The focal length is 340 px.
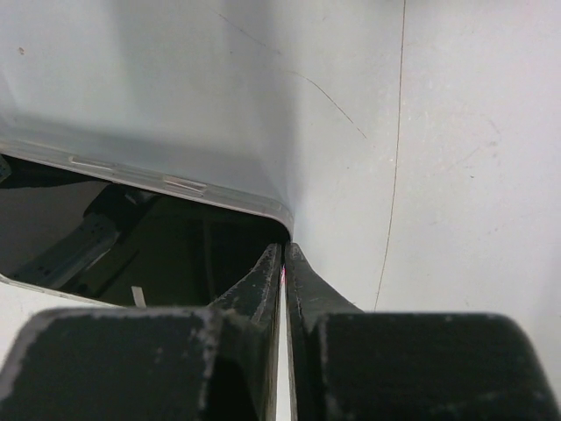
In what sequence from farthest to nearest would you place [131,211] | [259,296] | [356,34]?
[131,211]
[356,34]
[259,296]

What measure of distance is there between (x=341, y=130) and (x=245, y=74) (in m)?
0.05

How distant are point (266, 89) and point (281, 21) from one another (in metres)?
0.03

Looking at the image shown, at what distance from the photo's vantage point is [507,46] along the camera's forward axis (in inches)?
5.33

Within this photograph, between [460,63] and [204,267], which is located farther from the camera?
[204,267]

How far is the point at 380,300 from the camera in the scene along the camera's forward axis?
0.19 m

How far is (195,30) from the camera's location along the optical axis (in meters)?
0.14

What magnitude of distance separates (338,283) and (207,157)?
0.306 ft

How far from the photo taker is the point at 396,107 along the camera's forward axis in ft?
0.48

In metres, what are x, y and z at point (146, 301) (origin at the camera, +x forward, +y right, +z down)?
(0.179, -0.069, 0.050)

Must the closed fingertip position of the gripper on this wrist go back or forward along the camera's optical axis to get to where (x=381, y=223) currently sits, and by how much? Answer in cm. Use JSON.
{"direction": "forward", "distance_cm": 1.9}

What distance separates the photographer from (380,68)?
0.465ft

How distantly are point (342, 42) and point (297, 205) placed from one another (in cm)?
7.3

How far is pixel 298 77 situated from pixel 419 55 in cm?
4.9

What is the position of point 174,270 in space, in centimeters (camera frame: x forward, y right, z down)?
(16.8, -5.1, 3.2)

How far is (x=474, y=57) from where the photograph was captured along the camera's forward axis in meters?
0.14

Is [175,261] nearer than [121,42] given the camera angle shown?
No

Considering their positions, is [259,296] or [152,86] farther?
[152,86]

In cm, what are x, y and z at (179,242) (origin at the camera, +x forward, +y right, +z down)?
(16.2, -4.7, 1.7)

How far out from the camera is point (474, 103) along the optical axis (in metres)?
0.14

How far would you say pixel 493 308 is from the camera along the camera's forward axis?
0.602 feet

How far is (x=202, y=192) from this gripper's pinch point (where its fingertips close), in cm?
4.3

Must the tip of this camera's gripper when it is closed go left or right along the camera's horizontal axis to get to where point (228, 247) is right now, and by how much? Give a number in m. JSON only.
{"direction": "left", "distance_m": 0.023}

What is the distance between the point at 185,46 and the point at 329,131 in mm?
69

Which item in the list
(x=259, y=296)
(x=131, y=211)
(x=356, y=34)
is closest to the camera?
(x=259, y=296)

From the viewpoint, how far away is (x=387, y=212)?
166 mm

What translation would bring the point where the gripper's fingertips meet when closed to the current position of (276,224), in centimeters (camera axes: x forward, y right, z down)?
(0.6, -0.1, -0.9)
